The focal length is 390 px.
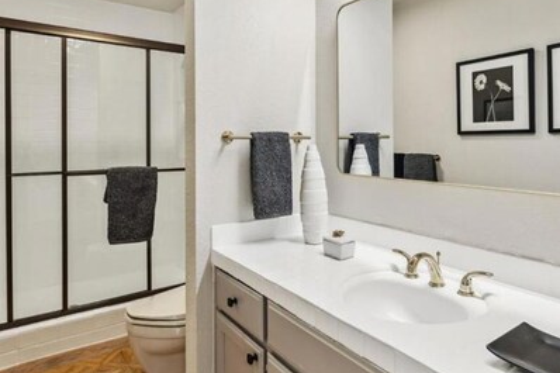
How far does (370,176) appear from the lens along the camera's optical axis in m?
1.72

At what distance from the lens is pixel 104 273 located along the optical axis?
9.95 ft

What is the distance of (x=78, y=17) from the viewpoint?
3.08 m

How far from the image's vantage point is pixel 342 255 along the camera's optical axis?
151cm

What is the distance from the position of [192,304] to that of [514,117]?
146cm

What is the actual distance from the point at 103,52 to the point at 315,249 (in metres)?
2.25

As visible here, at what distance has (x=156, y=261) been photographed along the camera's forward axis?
3.18 metres

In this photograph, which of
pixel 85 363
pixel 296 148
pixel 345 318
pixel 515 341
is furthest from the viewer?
pixel 85 363

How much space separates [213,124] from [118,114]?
1614 mm

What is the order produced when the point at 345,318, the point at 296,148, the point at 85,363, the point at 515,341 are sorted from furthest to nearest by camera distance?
the point at 85,363, the point at 296,148, the point at 345,318, the point at 515,341

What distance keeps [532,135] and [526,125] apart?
35mm

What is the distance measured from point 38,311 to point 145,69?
179 centimetres

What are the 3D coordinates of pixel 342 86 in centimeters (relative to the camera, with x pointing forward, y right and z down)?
(180, 31, -48)

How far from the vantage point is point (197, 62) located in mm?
1632

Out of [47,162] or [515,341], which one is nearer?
[515,341]

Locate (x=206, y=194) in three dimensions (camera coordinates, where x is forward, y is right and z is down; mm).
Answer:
(1721, -309, 28)

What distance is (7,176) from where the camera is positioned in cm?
269

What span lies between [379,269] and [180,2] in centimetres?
283

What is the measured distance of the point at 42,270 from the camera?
112 inches

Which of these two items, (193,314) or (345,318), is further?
(193,314)

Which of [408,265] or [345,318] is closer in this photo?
[345,318]

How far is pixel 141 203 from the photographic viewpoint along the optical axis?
106 inches

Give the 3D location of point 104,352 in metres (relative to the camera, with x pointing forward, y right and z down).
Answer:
(2.65, -1.07, 1.01)
